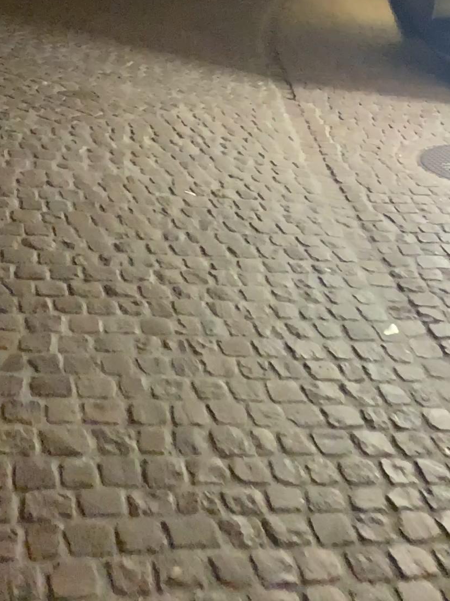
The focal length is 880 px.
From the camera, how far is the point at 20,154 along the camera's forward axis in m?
3.67

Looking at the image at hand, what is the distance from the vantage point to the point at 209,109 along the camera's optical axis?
4743 millimetres

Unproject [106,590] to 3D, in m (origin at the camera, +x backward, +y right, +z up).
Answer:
(-1.70, -0.23, -0.56)

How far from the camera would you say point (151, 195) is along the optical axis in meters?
3.55

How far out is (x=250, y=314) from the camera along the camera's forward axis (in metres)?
2.80

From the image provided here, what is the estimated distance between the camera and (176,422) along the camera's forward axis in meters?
2.23

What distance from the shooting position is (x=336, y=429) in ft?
7.60

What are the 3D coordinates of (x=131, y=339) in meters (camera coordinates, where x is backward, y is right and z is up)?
(-2.54, -0.27, -0.11)

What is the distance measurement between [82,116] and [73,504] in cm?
273

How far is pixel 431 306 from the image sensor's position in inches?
119

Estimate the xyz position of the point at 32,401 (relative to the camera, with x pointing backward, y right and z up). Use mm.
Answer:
(-2194, -482, -251)

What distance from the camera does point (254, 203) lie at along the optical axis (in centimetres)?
367

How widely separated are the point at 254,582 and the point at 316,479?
0.39m

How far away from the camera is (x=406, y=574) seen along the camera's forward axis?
187 cm
